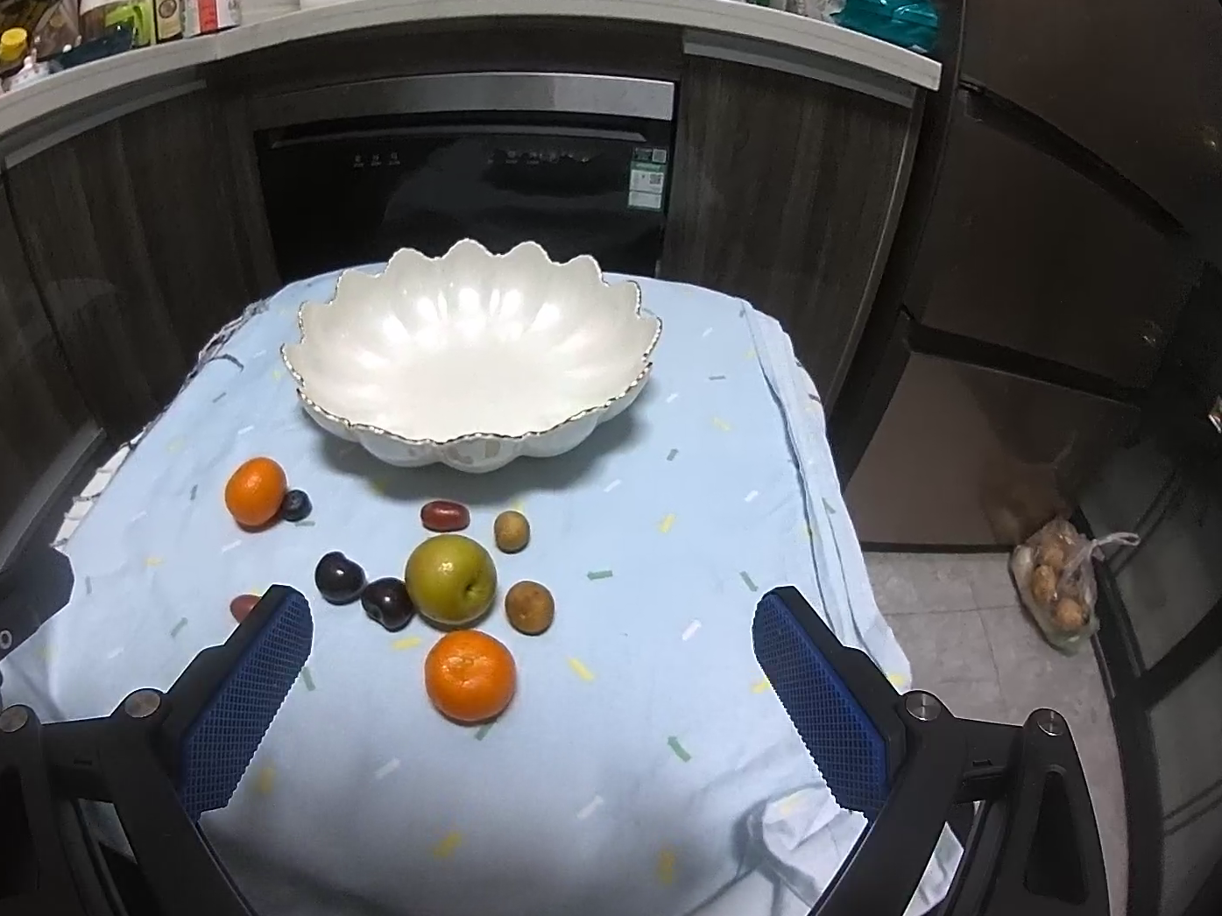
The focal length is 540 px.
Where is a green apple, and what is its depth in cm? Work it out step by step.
Location: (452, 580)
Edge pixels: (405, 582), (497, 582)
Apparent span = 497 - 405 = 92 px
Actual span ≈ 4.7 cm
Distance from the camera = focal length · actual span / apparent span = 540 · 4.7 / 92 = 27.6 cm
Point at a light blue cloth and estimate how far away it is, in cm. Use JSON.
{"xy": [614, 772], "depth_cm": 21.3}
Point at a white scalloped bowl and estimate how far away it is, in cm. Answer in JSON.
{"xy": [469, 369], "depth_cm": 44.7}
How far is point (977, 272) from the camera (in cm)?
49.0
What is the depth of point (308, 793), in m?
0.197
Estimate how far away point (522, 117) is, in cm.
58.4
